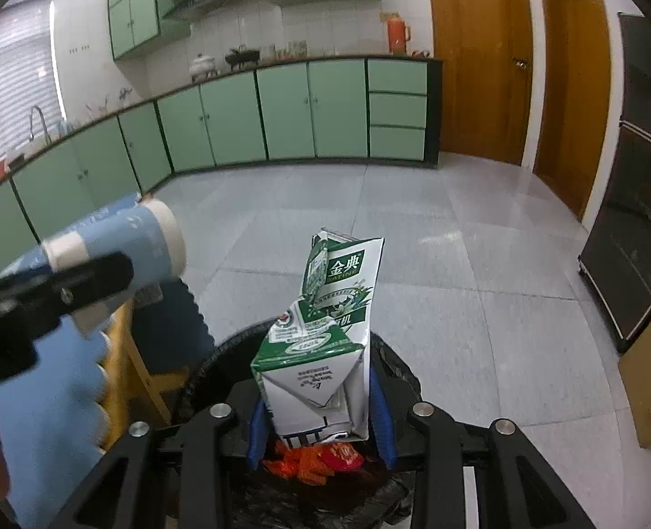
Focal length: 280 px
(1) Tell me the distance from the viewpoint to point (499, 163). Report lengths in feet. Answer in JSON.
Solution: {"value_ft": 6.5}
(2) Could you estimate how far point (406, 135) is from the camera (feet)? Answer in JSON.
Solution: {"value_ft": 5.4}
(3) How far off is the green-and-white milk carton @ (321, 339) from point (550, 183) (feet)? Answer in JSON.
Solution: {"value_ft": 8.6}
